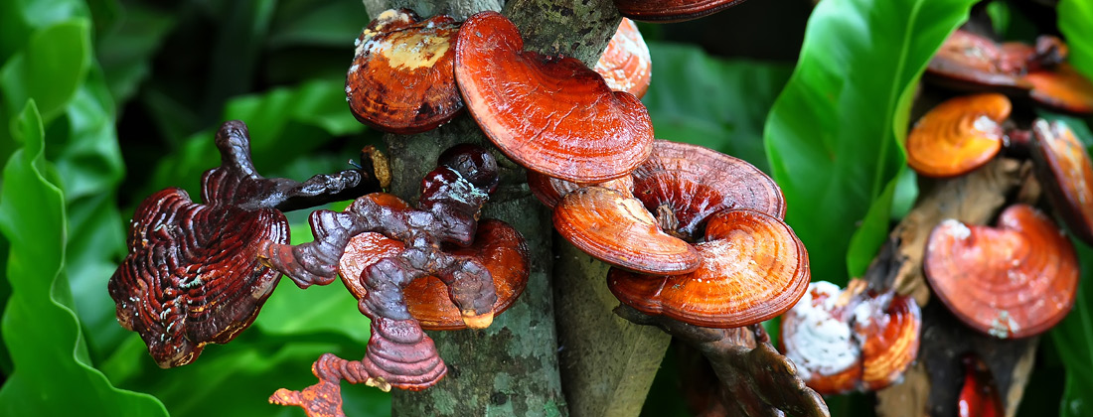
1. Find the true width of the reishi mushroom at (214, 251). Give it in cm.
8.3 cm
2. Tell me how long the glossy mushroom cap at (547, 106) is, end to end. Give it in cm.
11.0 cm
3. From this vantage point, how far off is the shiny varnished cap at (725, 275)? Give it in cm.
60.5 cm
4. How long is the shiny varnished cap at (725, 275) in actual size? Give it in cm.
10.1 cm
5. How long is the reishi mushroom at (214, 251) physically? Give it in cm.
15.5 cm
